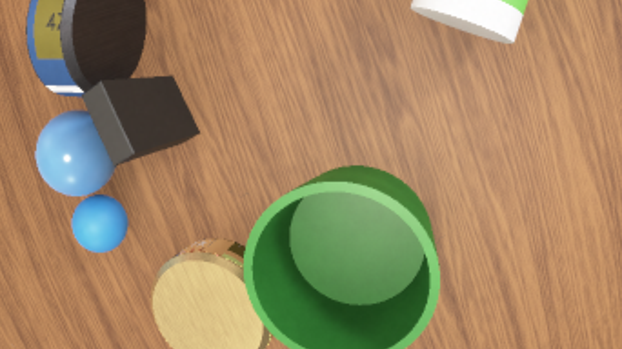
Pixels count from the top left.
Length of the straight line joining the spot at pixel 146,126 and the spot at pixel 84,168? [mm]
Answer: About 61 millimeters
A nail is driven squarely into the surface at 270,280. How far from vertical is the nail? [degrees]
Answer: About 87°
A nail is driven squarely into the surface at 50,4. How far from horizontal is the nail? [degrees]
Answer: About 75°
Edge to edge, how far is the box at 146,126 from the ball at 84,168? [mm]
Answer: About 32 millimeters
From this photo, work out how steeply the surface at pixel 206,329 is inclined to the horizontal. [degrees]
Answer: About 0°
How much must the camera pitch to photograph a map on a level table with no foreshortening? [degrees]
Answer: About 18°
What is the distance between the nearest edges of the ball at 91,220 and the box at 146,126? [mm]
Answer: About 59 millimeters
